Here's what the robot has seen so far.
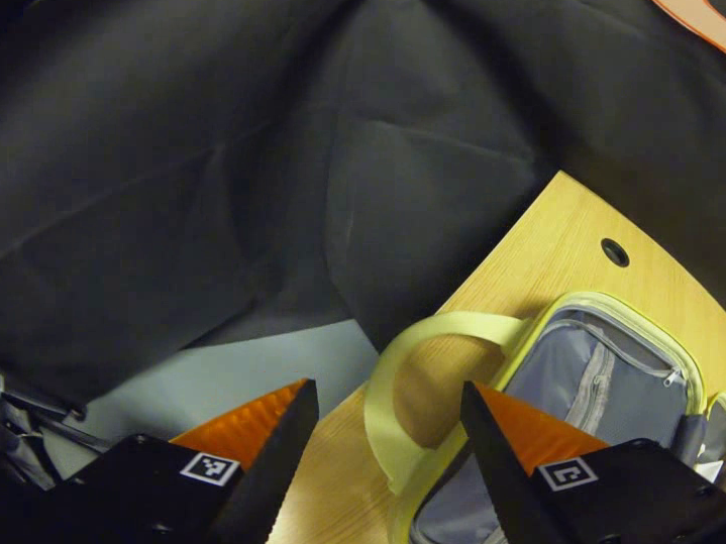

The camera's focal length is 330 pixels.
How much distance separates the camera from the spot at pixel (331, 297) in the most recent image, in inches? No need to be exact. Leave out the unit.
34

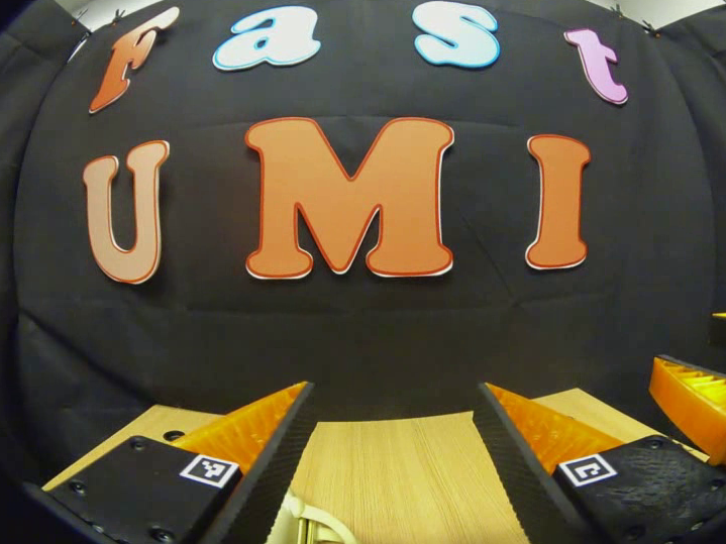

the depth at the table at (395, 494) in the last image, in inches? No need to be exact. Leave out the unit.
19

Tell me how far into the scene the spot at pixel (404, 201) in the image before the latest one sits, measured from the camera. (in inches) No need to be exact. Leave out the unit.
25

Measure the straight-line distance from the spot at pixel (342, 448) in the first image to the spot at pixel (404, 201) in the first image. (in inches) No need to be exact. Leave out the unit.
21

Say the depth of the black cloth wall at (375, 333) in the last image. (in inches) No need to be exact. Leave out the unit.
25

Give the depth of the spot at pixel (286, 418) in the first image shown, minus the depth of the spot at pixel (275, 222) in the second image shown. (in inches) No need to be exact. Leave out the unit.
-19

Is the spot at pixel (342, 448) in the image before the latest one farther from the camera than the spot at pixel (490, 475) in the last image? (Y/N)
N

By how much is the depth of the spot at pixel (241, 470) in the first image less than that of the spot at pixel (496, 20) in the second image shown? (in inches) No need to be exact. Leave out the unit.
18

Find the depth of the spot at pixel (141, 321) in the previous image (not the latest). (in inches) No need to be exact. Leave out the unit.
23

